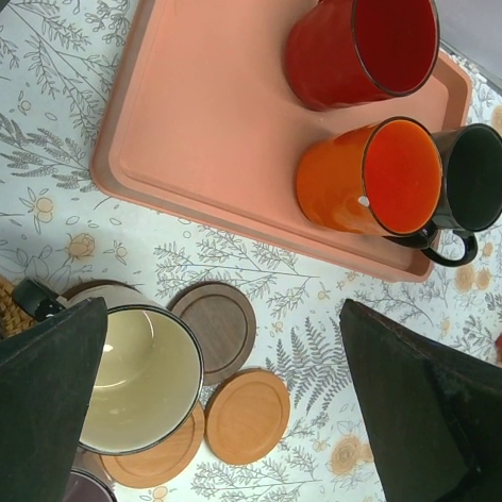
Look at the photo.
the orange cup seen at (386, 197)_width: 8 cm.
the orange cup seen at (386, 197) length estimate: 11 cm.
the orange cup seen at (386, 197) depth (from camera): 34 cm.
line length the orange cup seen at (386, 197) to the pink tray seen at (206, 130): 16 cm.
